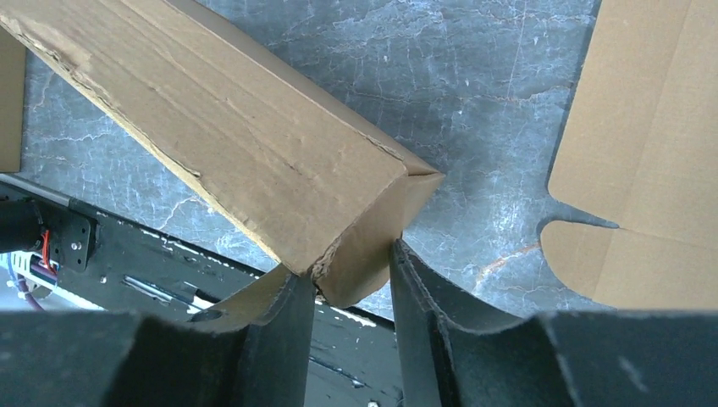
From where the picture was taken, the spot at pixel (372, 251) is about 14.3 cm away.
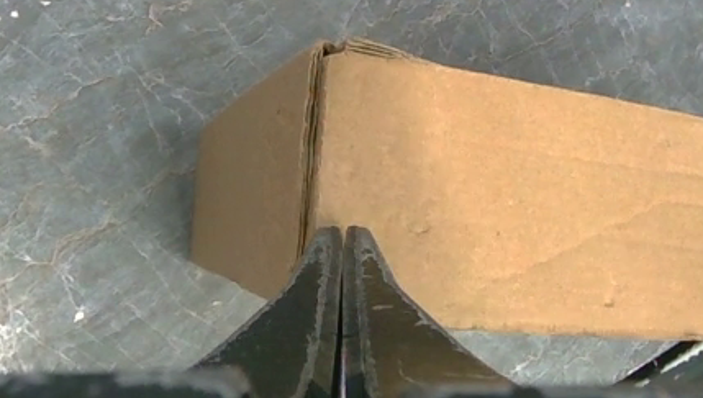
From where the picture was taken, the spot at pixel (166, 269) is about 31.8 cm away.
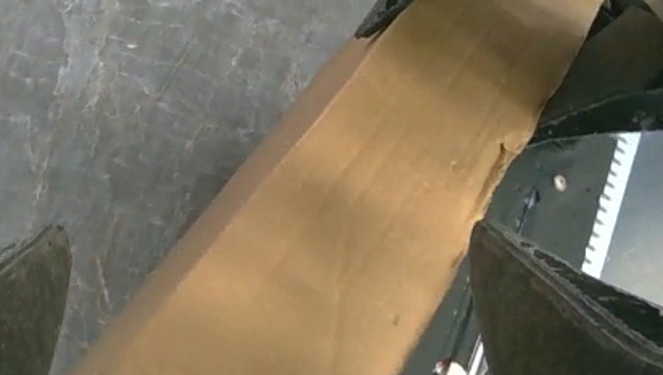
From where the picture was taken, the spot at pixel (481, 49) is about 24.2 cm away.
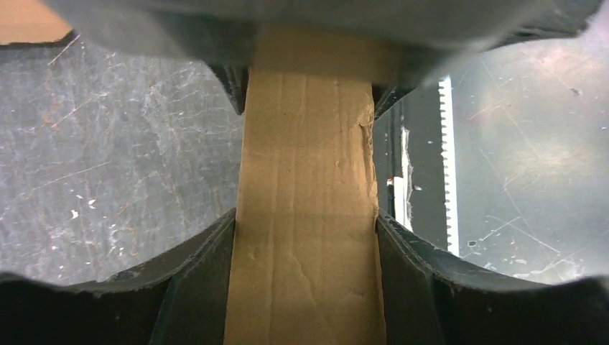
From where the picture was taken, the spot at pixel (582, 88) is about 41.8 cm away.
